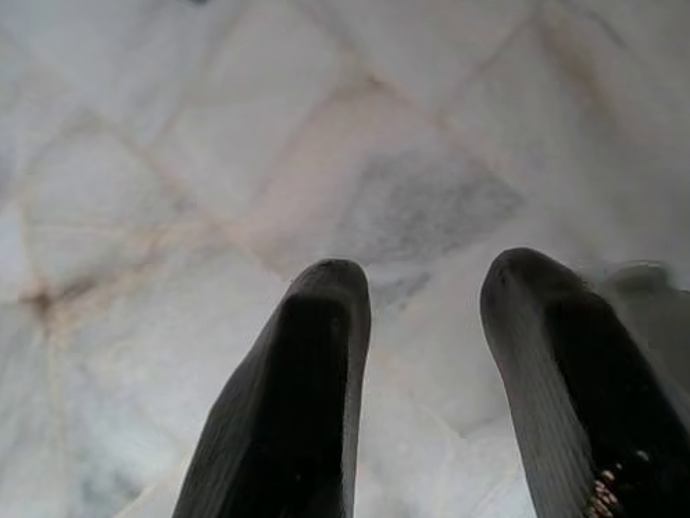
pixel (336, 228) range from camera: 67.2 centimetres
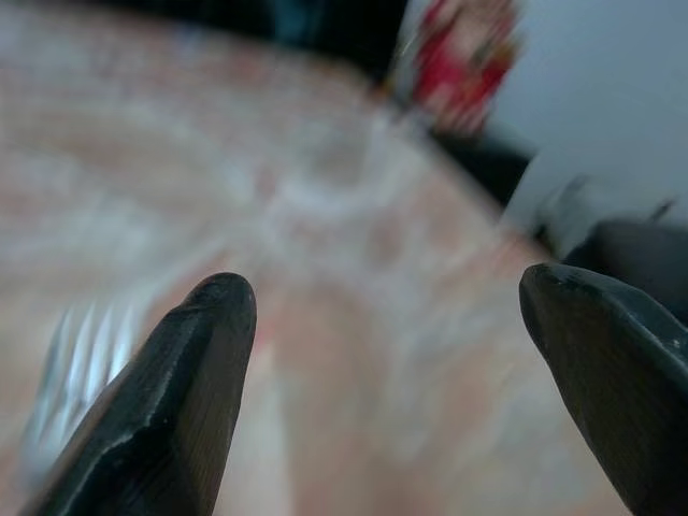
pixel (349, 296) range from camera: 23.0 centimetres
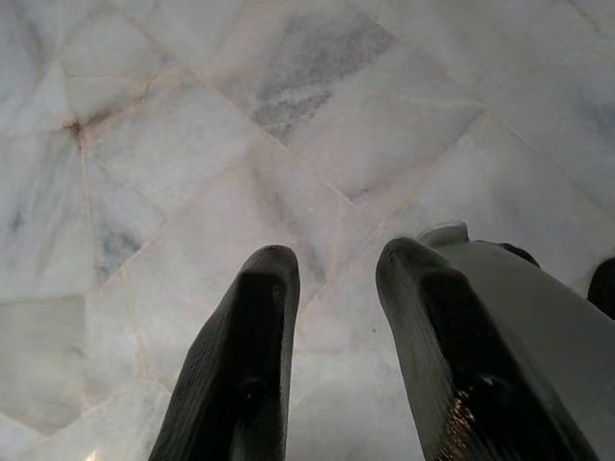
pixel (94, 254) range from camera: 74.4 centimetres
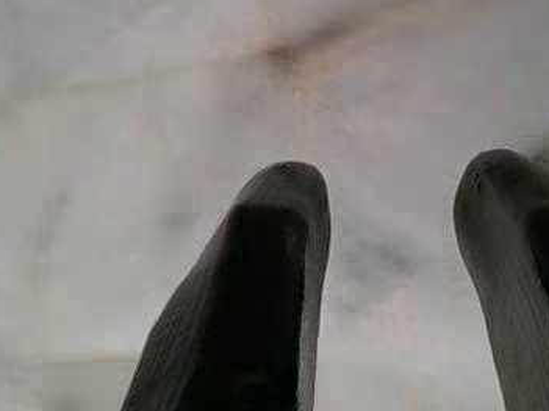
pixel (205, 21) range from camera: 72.1 centimetres
